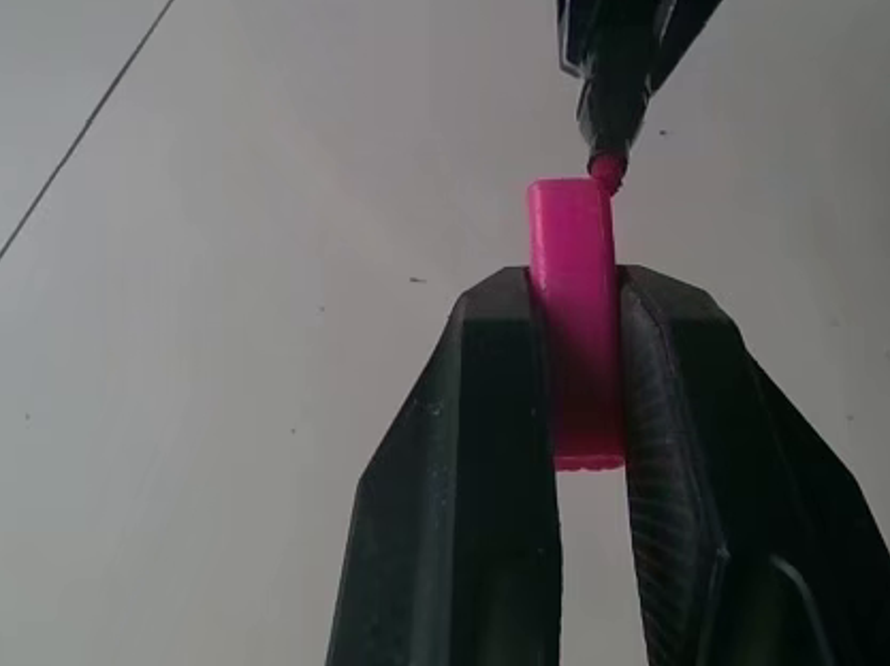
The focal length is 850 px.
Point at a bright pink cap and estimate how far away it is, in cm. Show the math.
Location: (573, 267)
Edge pixels: (566, 180), (588, 467)
Size in the image = √((588 − 566)² + (467 − 180)²) = 288 px
Real size ≈ 3.3 cm
Distance = focal length × real size / size in the image = 850 × 3.3 / 288 = 9.7 cm
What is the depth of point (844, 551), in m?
0.062
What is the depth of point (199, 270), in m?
0.233
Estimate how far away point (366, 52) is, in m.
0.295
